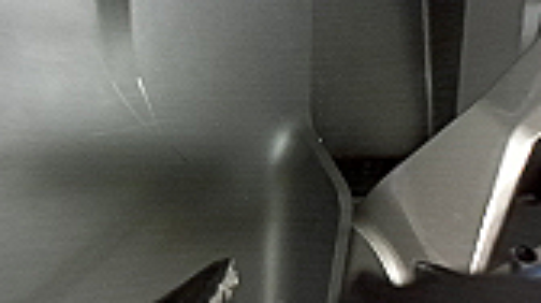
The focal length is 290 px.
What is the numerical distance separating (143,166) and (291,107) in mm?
108

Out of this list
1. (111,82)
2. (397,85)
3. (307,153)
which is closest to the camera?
(111,82)

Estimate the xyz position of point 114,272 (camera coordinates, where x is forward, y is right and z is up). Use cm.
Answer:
(17.1, -9.1, -6.7)

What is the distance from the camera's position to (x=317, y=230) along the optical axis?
0.649 feet

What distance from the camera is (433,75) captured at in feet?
1.058

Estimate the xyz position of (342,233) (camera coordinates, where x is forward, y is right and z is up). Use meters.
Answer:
(0.192, 0.051, -0.049)

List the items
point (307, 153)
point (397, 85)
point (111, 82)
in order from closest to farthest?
point (111, 82), point (307, 153), point (397, 85)

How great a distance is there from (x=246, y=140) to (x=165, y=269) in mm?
99

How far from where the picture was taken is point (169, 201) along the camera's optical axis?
0.592 ft

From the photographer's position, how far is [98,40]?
0.484 ft

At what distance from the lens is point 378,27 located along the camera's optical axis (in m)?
0.282

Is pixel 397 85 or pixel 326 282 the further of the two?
pixel 397 85

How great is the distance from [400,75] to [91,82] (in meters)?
0.287

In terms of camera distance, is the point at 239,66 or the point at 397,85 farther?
the point at 397,85

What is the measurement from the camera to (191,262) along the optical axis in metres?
0.195

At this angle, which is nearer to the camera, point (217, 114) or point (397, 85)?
point (217, 114)

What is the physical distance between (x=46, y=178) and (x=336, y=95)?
23.2 centimetres

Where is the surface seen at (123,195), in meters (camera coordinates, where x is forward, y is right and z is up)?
(0.167, -0.083, -0.021)

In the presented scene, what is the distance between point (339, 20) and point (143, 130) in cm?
20.0

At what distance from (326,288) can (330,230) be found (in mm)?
42

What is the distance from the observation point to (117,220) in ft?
0.550

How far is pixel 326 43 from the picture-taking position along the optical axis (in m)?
0.260

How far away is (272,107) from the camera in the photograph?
0.667 ft
